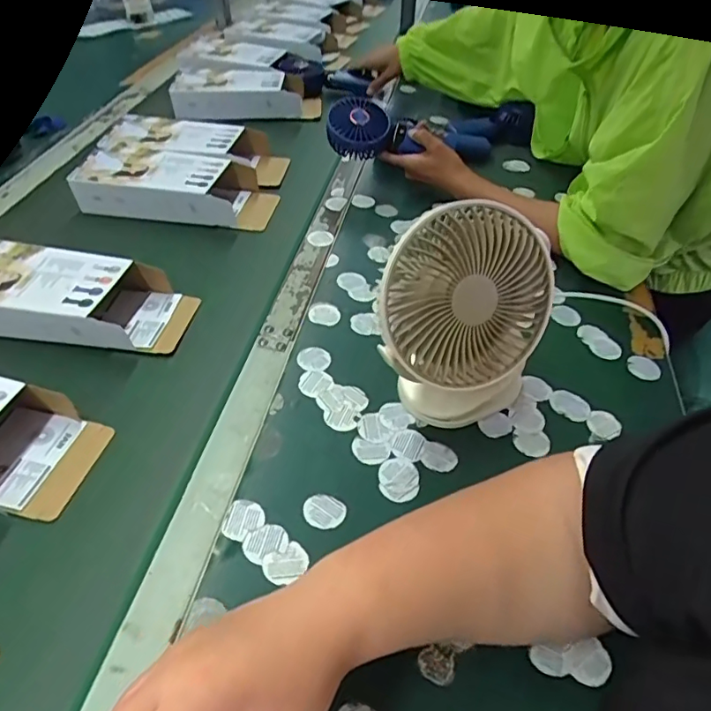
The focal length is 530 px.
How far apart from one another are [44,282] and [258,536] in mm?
328

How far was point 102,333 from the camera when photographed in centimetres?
50.6

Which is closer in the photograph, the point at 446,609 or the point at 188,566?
the point at 446,609

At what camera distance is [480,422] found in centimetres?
49.8

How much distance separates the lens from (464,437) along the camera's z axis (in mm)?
484

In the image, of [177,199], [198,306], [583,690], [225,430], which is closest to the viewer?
[583,690]

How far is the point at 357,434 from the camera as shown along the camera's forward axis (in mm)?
477

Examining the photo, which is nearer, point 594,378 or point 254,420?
point 254,420

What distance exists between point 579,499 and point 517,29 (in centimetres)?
59.3

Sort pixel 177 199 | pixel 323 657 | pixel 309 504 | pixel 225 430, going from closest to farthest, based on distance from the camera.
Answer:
pixel 323 657
pixel 309 504
pixel 225 430
pixel 177 199

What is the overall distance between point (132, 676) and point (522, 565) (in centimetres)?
25.8

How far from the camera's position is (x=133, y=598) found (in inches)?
14.78

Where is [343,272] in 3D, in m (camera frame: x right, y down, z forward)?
(-0.014, -0.097, 0.615)

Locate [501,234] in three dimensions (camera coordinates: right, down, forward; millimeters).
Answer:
(115, -95, 418)

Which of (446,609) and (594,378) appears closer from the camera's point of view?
(446,609)

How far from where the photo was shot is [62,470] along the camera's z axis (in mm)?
443

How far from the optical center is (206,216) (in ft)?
2.14

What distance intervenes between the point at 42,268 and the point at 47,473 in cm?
21.4

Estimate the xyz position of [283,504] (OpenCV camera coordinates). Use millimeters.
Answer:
(-58, 119, 426)

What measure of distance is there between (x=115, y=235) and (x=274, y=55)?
43.7cm

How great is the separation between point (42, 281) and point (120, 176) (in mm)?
192

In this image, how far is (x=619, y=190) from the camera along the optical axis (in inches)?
21.22

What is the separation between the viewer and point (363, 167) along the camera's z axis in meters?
0.74
